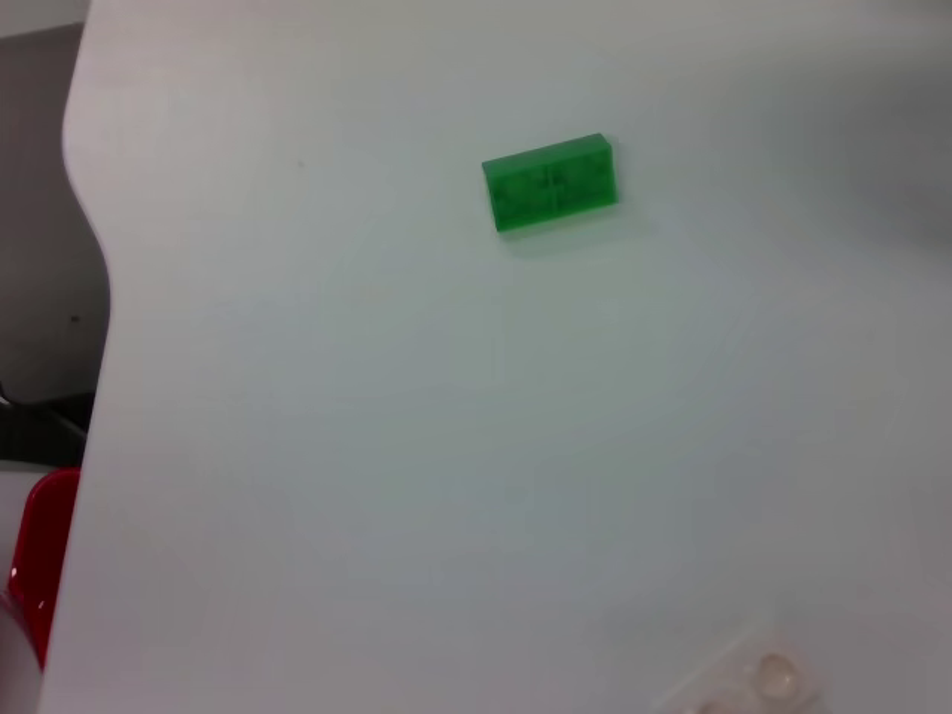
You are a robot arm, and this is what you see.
What's the green block's width? Report lengths in cm.
=> 1.7 centimeters.
What's the real length of the green block, longest dimension? Report lengths in cm.
=> 3.1 centimeters.
